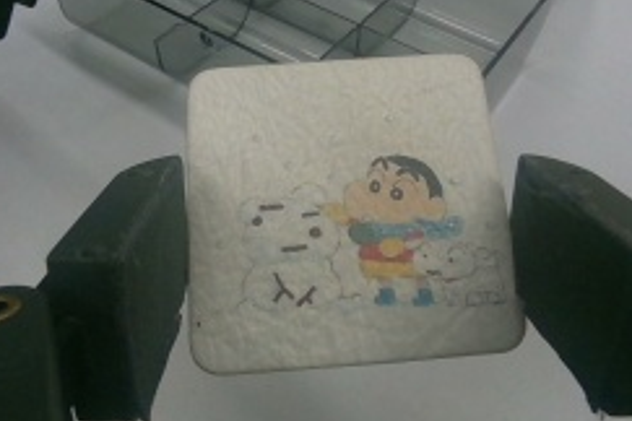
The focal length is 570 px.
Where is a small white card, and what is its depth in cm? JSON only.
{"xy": [349, 211], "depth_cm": 8.9}
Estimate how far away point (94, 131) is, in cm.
22.8
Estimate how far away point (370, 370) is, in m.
0.172
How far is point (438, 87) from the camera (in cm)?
9.6
